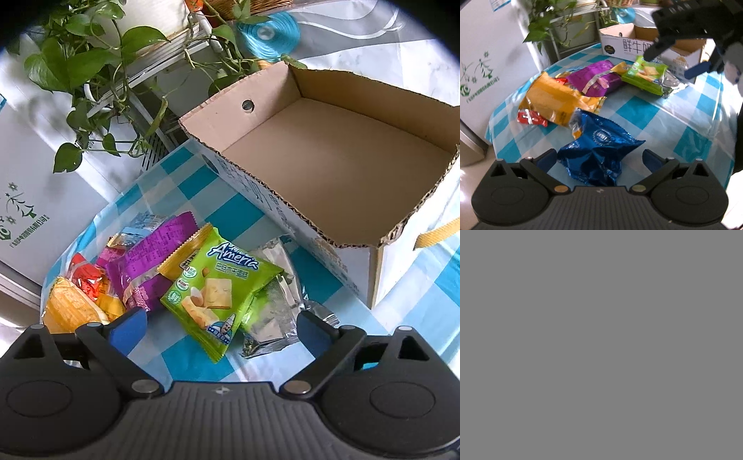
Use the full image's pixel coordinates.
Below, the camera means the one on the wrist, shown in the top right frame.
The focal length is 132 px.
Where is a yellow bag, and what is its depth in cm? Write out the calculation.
Position in the image: (552, 102)
Edge pixels: (553, 123), (569, 86)
Span in pixels = √((569 − 553)² + (123 − 86)²) = 40 px
True span ≈ 5.7 cm
Depth = focal length × true span / span in pixels = 132 × 5.7 / 40 = 18.8 cm
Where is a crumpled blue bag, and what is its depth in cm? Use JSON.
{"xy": [598, 150], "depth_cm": 11.9}
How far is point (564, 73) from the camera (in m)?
0.294
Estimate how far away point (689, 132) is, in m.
0.172
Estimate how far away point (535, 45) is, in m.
0.398
